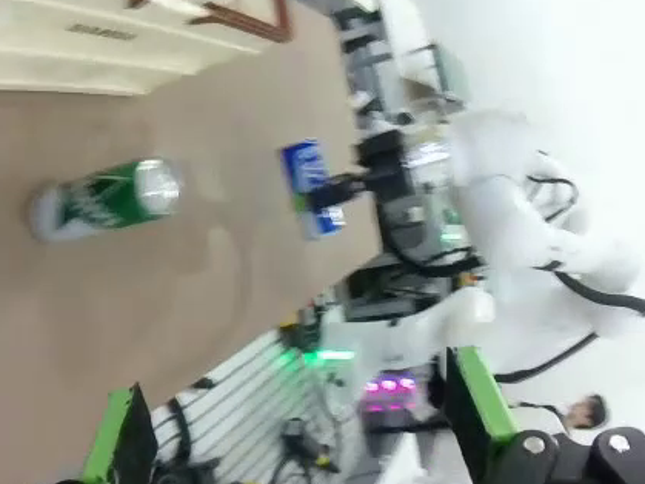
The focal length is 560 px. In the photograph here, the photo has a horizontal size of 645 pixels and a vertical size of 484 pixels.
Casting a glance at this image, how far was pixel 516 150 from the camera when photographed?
27.36 inches

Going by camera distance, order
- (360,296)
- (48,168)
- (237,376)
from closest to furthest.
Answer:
(48,168) < (237,376) < (360,296)

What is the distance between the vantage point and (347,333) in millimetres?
1257

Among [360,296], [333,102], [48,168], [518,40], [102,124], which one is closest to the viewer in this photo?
[48,168]

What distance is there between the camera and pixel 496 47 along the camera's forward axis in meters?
4.367

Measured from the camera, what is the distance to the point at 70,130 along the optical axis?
515 millimetres

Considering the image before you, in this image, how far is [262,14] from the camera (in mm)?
531

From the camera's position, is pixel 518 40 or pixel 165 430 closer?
pixel 165 430

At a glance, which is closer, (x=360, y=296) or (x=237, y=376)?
(x=237, y=376)

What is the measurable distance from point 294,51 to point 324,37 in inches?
7.63

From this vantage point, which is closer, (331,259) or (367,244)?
(331,259)

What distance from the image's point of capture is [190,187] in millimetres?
694

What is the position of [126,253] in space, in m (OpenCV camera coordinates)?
(-0.208, 0.014, 0.572)

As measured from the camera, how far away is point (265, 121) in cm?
91.0

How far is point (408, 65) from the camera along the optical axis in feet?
9.416

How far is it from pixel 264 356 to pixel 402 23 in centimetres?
252.7

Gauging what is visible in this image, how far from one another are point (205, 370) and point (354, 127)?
82.4cm

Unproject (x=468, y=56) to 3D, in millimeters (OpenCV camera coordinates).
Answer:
(1260, -1554, 4462)

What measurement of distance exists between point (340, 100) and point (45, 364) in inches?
38.22

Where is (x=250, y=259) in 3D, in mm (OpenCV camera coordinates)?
(-105, 26, 808)

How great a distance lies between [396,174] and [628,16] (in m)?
4.421

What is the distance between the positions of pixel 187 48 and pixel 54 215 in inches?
7.64

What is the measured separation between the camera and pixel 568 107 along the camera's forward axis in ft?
13.998
